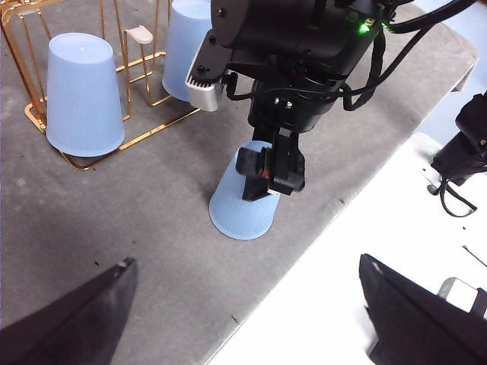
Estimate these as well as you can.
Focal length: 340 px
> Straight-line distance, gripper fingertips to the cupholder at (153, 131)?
Roughly 39.7 cm.
